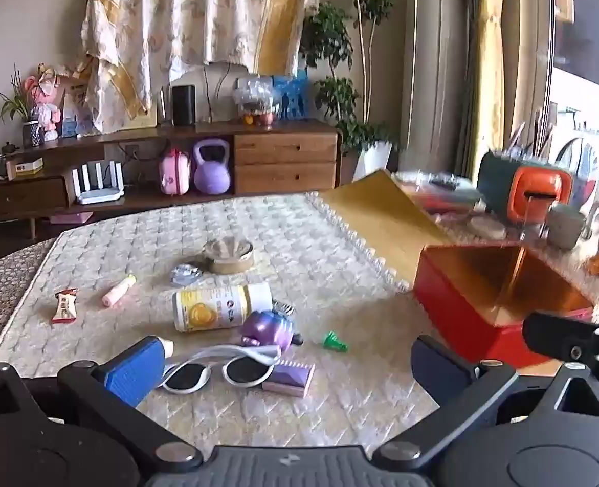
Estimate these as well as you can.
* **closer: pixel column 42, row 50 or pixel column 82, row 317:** Pixel column 82, row 317
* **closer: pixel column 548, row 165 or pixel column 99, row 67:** Pixel column 548, row 165
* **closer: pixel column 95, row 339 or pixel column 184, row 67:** Pixel column 95, row 339
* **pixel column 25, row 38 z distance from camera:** 1.4 meters
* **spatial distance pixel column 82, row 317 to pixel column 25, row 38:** 2.0 meters
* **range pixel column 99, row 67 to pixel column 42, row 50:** 0.5 meters
